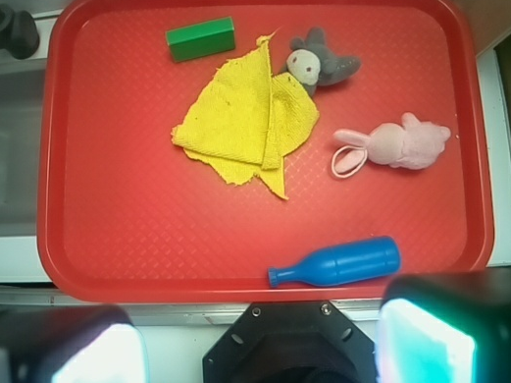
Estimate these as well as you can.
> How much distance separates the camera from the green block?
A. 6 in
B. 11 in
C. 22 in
B.
